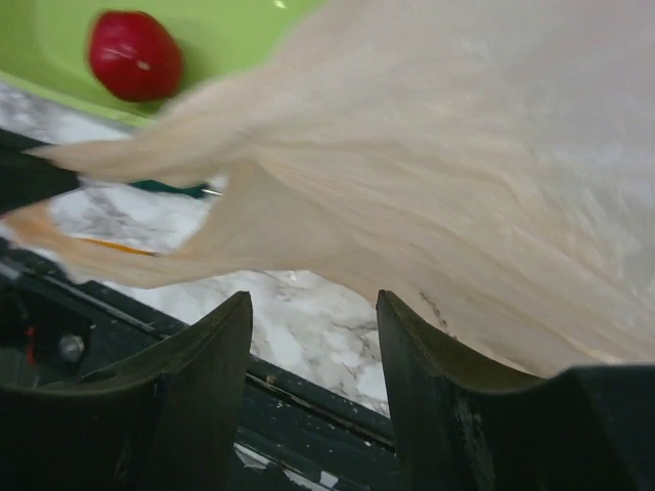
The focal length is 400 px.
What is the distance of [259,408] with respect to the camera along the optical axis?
1.276 ft

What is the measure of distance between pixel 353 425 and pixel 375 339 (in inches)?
3.44

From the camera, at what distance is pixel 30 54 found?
39.9 centimetres

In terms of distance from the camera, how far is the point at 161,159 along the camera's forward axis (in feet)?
0.447

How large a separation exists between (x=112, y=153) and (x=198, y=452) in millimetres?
109

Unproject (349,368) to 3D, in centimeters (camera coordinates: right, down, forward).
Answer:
(1.7, 10.9, 36.2)

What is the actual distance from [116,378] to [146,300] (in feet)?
1.213

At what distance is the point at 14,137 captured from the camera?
145mm

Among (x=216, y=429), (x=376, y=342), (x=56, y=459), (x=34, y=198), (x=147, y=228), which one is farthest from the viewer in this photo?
(x=147, y=228)

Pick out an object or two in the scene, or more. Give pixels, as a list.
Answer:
- bag (461,184)

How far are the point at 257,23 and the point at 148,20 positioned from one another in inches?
3.54

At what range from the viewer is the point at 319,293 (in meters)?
0.363

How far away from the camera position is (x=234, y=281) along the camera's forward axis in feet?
1.256

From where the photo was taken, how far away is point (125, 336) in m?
0.418

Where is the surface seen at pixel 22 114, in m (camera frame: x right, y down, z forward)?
(-0.329, -0.143, 0.424)

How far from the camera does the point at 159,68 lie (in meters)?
0.323

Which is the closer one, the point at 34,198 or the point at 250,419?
the point at 34,198

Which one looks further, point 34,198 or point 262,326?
point 262,326
